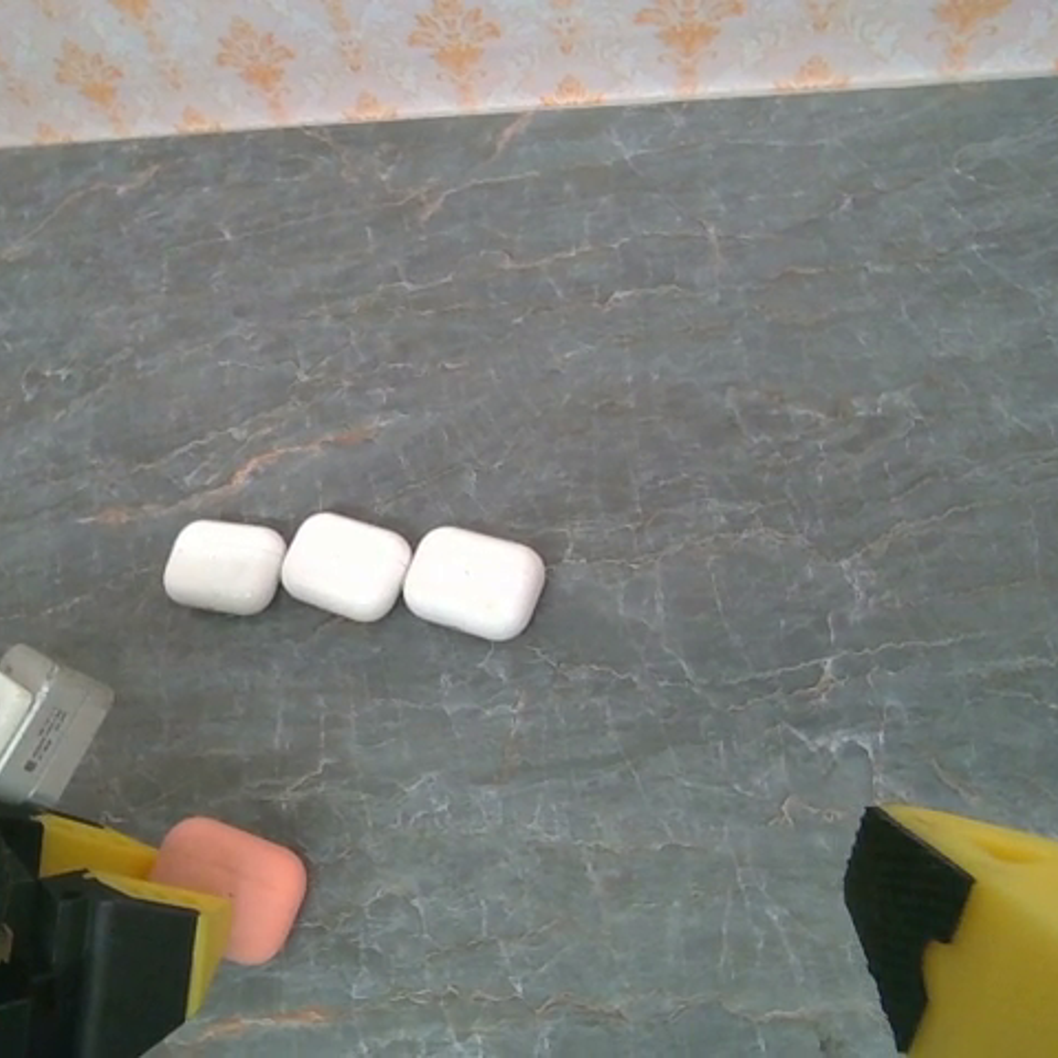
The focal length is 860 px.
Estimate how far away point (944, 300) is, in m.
0.400
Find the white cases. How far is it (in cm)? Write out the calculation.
Pixel: (349, 567)
Opposite edges: (331, 611), (360, 523)
Apparent size = √((360 − 331)² + (611 − 523)²) = 93 px
Actual size ≈ 4.3 cm
Depth = focal length × actual size ÷ apparent size = 860 × 4.3 ÷ 93 = 39.8 cm
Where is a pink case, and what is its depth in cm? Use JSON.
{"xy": [239, 887], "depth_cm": 32.8}
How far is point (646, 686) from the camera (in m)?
0.353
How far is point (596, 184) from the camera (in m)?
0.495
